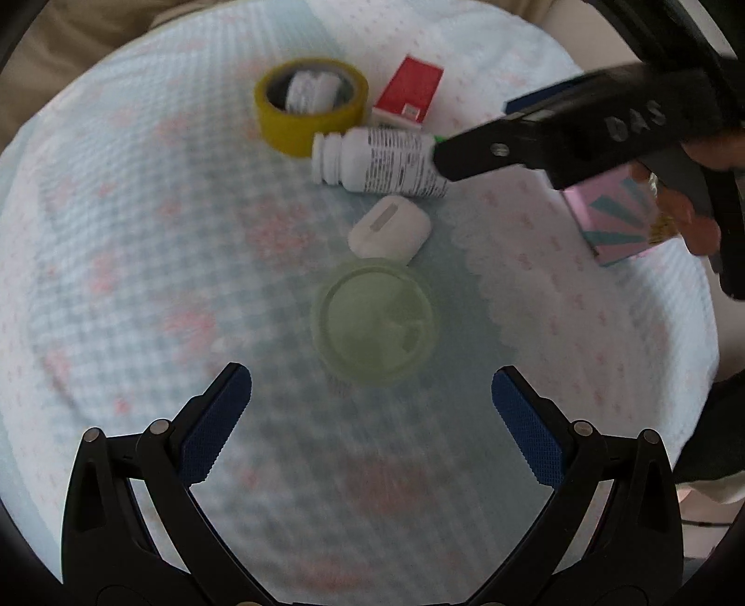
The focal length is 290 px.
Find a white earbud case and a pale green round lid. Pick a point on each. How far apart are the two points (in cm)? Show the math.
White earbud case: at (389, 229), depth ≈ 17.8 cm
Pale green round lid: at (375, 323), depth ≈ 16.5 cm
Offset across the image ≈ 5.8 cm
Depth offset = 17.8 − 16.5 = 1.3 cm
Distance = √(offset across the image² + depth offset²) = √(5.8² + 1.3²) = 5.9 cm
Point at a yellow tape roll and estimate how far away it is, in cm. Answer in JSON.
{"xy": [310, 111], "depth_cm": 17.8}
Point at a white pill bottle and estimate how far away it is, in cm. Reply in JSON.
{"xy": [380, 162], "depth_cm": 17.7}
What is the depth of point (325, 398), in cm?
15.5
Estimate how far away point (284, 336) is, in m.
0.162
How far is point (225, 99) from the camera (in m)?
0.207
